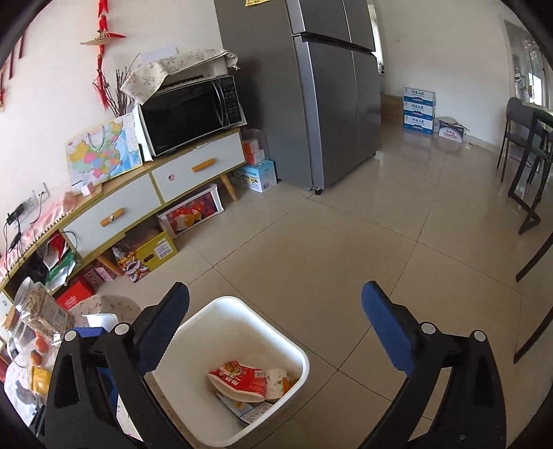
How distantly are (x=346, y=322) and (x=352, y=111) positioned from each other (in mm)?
1065

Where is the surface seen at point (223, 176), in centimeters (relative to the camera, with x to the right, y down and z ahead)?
(-28.2, -25.8, 108.1)

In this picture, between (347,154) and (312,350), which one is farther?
(347,154)

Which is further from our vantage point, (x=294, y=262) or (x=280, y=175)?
(x=280, y=175)

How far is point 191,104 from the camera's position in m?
0.744

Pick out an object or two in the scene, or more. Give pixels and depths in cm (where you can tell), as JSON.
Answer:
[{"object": "red snack wrapper", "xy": [238, 380], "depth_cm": 41.0}, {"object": "dark chair", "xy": [529, 138]}, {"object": "white trash bin", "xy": [293, 349], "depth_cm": 28.6}]

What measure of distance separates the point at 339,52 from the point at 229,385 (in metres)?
1.384

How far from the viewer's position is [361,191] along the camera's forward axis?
1087 mm

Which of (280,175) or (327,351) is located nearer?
(327,351)

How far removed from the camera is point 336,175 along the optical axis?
3.647 ft

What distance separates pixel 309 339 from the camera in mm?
540

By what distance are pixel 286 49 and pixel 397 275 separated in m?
1.034

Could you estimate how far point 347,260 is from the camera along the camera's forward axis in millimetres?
745

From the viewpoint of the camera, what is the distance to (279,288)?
27.72 inches

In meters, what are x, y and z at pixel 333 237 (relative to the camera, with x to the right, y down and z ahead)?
(0.230, 0.049, 0.854)

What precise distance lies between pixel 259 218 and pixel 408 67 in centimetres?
273.9

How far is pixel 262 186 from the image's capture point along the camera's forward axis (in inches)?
48.45

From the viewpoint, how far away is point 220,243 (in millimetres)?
932
